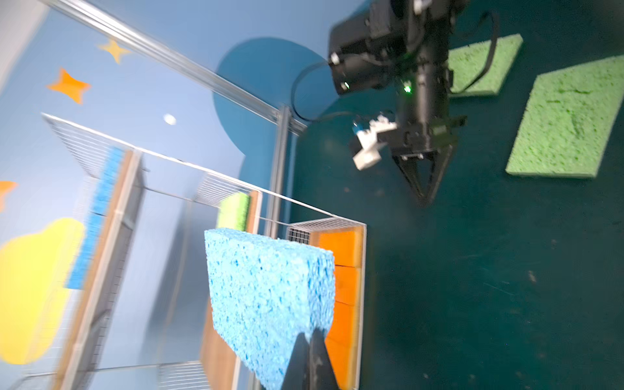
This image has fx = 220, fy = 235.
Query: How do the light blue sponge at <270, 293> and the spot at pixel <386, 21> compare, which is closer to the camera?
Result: the light blue sponge at <270, 293>
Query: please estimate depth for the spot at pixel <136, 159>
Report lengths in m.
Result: approx. 0.259 m
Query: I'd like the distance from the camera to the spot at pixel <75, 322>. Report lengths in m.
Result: approx. 0.218 m
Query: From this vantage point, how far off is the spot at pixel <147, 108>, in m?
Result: approx. 0.572 m
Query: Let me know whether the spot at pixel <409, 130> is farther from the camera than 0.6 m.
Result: no
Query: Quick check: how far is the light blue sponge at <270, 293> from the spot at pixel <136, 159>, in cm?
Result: approx. 25.8 cm
